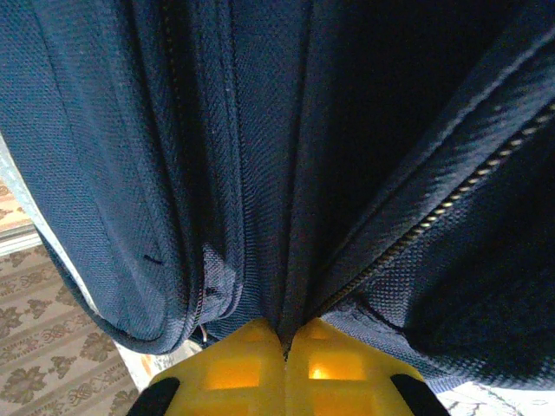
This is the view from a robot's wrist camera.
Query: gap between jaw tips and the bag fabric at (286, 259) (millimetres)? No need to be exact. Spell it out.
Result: twenty-seven millimetres
